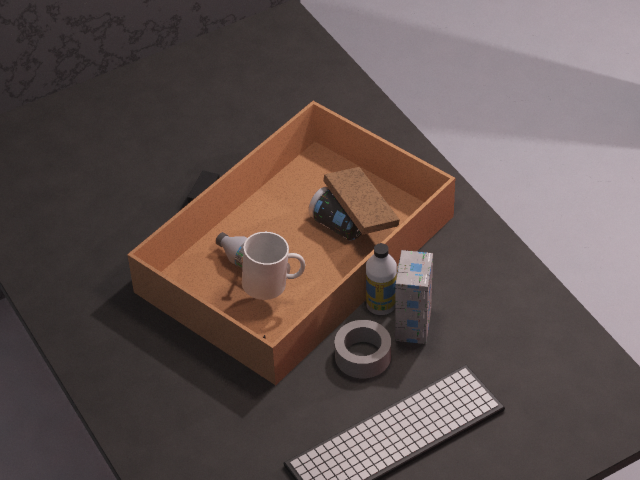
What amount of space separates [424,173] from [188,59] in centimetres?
75.3

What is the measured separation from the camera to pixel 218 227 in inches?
140.94

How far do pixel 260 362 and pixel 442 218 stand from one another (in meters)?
0.560

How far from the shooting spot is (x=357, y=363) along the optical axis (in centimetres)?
325.3

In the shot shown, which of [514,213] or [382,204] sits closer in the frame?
[382,204]

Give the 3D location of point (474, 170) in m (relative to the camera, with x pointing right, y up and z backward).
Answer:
(0.431, 0.194, -4.539)

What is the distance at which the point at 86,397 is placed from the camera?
10.742 feet

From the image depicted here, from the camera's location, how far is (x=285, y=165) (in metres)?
3.702

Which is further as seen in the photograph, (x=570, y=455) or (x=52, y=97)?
(x=52, y=97)

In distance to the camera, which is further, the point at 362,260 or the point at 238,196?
the point at 238,196

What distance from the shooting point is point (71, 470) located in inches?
153.08

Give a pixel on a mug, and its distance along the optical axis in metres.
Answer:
[267, 265], 3.275 metres

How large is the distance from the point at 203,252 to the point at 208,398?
1.299 feet

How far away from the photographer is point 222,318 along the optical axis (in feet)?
10.699

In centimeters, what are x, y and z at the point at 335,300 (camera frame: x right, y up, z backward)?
(3.2, -12.3, -331.5)

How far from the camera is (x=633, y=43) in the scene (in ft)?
16.032

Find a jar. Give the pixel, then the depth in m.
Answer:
(332, 214), 3.505 m

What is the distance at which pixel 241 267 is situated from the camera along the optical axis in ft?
11.360

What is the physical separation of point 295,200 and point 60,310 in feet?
1.908
